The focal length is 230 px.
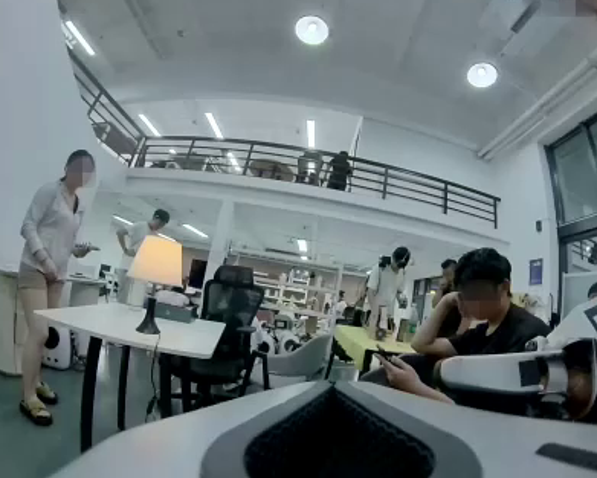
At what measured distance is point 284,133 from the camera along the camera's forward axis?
17.943ft

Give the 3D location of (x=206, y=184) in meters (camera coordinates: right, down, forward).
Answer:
(-1.596, -0.971, 3.938)

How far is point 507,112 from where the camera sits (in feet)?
10.35

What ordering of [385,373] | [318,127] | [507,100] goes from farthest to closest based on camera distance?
[318,127] → [507,100] → [385,373]

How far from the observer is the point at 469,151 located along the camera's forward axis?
160.13 inches

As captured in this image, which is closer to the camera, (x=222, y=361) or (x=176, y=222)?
(x=222, y=361)

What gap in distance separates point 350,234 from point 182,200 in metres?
3.32

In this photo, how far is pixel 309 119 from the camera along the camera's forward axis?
197.92 inches

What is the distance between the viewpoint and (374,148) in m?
4.21

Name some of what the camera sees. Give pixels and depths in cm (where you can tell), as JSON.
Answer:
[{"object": "black office chair", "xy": [235, 301], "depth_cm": 177.3}, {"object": "lamp", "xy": [154, 264], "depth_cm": 76.2}, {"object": "white table", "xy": [133, 330], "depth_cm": 73.6}, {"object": "phone", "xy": [380, 356]}]

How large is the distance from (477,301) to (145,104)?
23.179 ft

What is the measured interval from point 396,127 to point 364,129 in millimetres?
690

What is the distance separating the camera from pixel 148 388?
149.8 centimetres

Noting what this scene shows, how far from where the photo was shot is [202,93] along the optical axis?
4548 mm

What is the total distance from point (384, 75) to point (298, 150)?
2241 mm

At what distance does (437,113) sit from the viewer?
401.8 cm

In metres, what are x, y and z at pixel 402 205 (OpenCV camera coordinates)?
(1.745, -0.606, 3.666)

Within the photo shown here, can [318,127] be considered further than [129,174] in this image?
Yes
